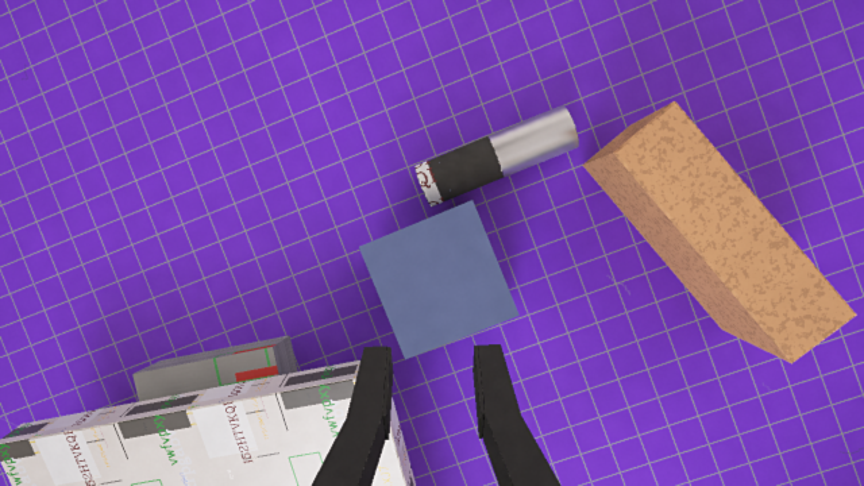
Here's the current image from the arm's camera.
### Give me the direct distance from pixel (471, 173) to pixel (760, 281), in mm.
107 mm

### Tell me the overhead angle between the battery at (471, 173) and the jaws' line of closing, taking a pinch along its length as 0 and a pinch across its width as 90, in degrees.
21°

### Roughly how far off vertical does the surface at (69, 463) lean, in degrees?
79°

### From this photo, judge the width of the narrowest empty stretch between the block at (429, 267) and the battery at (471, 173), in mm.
4 mm

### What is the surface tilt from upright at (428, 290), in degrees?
90°

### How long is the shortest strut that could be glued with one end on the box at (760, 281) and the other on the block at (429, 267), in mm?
48 mm

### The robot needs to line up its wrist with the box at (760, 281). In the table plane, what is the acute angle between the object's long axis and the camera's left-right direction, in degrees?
50°

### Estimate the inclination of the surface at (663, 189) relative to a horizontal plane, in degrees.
0°

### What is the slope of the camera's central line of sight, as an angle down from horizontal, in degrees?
84°

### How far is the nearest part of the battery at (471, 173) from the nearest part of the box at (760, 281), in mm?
7 mm

